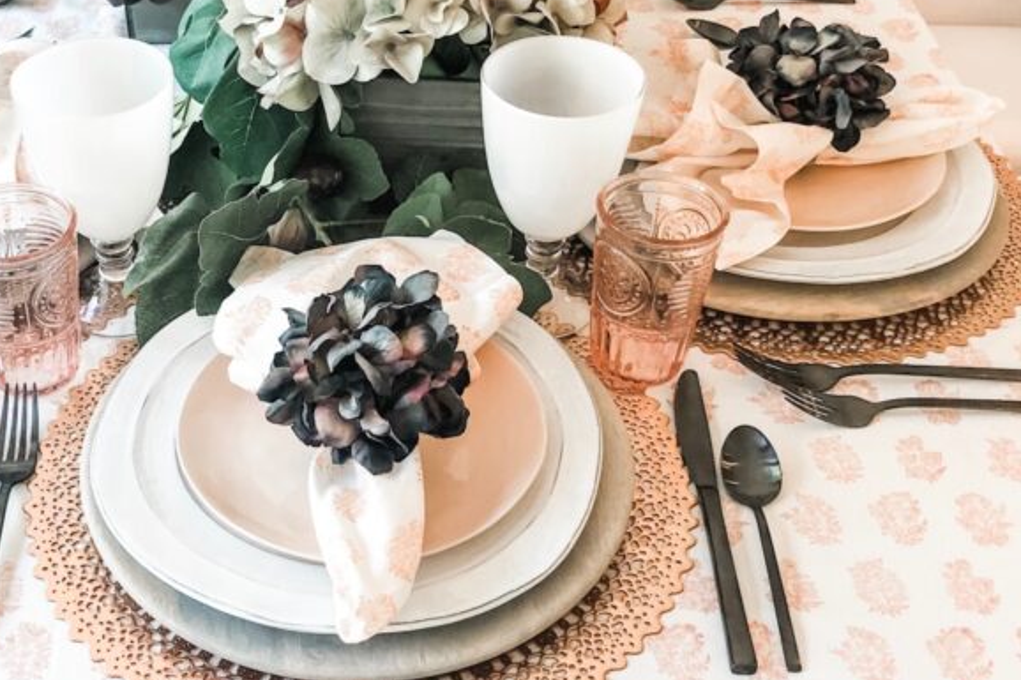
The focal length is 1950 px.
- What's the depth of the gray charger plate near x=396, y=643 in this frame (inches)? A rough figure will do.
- Roughly 43 in from the viewpoint.
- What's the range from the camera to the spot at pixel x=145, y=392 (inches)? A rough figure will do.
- The camera is 48 in from the spot at pixel x=145, y=392.
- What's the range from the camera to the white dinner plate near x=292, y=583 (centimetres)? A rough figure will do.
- Somewhere near 111 cm.
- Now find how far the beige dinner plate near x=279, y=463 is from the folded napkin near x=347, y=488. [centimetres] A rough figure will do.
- My estimate is 9 cm.
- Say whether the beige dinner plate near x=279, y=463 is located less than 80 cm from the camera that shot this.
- no
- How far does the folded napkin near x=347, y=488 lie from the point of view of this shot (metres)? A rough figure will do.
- I'd estimate 1.10 m.
